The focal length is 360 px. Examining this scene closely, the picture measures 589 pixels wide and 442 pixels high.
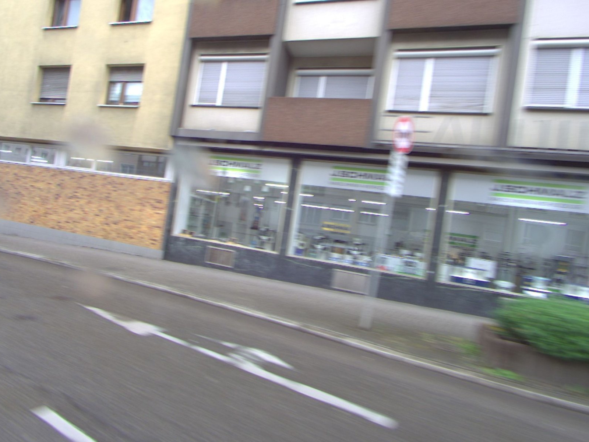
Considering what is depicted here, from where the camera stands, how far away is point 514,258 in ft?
41.4

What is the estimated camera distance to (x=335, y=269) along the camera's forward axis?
385 inches

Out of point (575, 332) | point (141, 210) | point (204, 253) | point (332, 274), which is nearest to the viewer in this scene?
point (575, 332)

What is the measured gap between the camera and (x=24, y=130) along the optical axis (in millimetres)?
13124

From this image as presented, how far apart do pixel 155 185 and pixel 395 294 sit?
26.5 feet

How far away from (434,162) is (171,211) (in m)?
7.77

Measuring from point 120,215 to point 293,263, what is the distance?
632 centimetres

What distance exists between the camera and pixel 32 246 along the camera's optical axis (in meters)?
11.1

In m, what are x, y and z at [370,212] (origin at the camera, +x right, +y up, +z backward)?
(3.79, 0.41, -18.47)

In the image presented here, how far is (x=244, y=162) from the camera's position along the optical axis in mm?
10876

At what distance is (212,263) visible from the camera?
10.8 meters

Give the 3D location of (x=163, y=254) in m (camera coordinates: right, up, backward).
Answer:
(-4.21, -1.04, -11.46)

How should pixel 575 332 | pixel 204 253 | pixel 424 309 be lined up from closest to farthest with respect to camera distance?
1. pixel 575 332
2. pixel 424 309
3. pixel 204 253

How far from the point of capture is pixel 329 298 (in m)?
8.69

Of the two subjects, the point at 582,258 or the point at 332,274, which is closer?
the point at 332,274

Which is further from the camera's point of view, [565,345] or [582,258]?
[582,258]

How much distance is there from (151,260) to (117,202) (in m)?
2.54

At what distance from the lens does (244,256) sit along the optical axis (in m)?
10.5

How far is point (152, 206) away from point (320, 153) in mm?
5801

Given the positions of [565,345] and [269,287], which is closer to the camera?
[565,345]

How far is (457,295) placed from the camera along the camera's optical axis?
8.91 m

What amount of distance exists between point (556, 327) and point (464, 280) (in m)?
4.66

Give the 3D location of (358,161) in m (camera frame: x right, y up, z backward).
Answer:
(1.69, 1.52, -9.84)
